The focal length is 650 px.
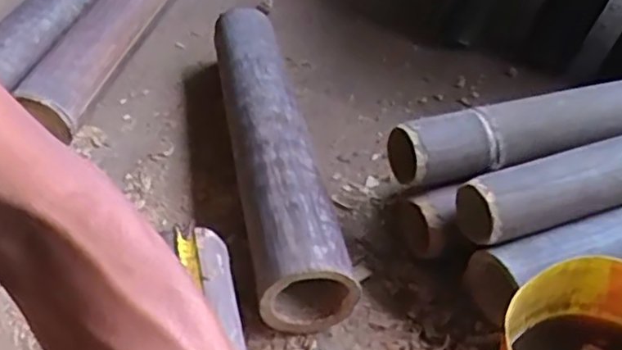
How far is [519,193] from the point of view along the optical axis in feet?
1.68

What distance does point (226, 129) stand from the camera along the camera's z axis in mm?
733

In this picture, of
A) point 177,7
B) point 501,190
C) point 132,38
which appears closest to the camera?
point 501,190

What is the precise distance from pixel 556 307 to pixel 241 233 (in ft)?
0.97

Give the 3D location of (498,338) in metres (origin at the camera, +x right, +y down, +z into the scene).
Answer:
(0.151, 0.131, 0.525)

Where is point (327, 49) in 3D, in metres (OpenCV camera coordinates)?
(0.028, -0.205, 1.067)

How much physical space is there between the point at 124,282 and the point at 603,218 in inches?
16.76

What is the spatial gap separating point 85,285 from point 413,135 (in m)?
0.36

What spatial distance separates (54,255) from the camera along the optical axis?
0.25 metres

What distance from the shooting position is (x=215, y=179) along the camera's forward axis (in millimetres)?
708

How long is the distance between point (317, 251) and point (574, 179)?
0.22 metres

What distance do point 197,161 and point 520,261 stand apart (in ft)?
1.22

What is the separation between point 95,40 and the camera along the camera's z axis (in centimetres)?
82.3

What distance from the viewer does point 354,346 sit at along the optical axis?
0.55 meters

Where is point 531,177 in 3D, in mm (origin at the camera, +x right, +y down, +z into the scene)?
(177, 2, 522)

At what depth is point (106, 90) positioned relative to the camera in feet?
2.76

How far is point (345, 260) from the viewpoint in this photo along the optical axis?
1.745ft

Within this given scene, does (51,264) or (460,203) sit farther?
(460,203)

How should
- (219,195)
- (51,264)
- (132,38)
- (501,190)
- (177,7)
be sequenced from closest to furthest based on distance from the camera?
(51,264)
(501,190)
(219,195)
(132,38)
(177,7)

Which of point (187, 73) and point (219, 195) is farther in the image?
point (187, 73)

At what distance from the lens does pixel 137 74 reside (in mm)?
881

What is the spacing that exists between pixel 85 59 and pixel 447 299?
1.612 ft
